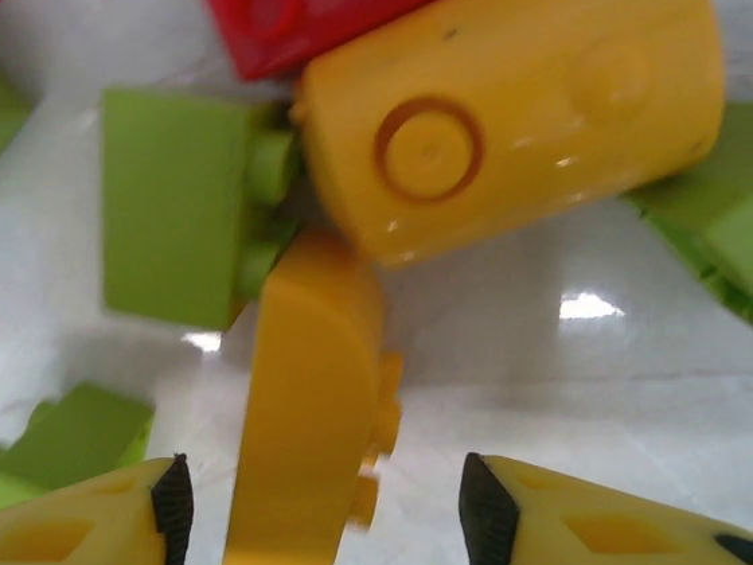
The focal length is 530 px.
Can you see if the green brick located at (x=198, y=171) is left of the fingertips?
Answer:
yep
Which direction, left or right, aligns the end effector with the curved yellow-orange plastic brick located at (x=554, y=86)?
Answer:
right
